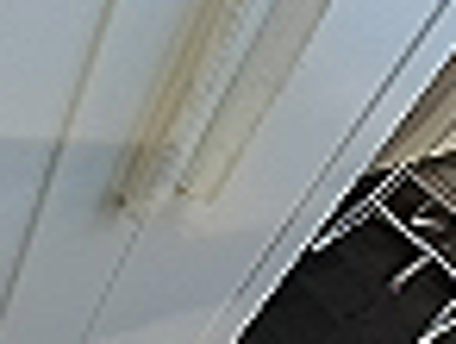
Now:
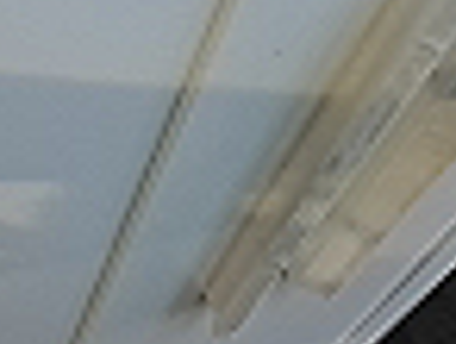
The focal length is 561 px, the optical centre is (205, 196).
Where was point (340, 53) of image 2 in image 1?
[195, 17]
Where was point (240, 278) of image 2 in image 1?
[145, 179]
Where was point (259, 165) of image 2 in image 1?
[151, 95]
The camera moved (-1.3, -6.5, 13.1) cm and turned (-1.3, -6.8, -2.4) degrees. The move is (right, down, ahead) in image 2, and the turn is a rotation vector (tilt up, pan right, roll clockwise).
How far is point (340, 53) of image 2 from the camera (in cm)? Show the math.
Same point in image 1: (195, 17)
Lens distortion: small
Without the rotation = (195, 17) rotated by (1.3, 6.8, 2.4) degrees = (270, 3)
Disparity in x = 270 - 340 = -70 px
Pixels from centre = 270 - 205 = 65 px
Depth = (focal length * move right - pixels from centre * move ahead) / disparity = (561 * (-1.3) - 65 * 13.1) / (-70) = (-729.3 - 851.5) / (-70) = -1580.8 / (-70) = 22.6 cm
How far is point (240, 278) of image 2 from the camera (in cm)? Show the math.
Same point in image 1: (145, 179)
Lens distortion: small
Without the rotation = (145, 179) rotated by (1.3, 6.8, 2.4) degrees = (213, 165)
Disparity in y = 165 - 278 = -113 px
Pixels from centre = 165 - 196 = -31 px
Depth = (focal length * move down - pixels from centre * move ahead) / disparity = (561 * (-6.5) - (-31) * 13.1) / (-113) = (-3646.5 - (-406.1)) / (-113) = -3240.4 / (-113) = 28.7 cm
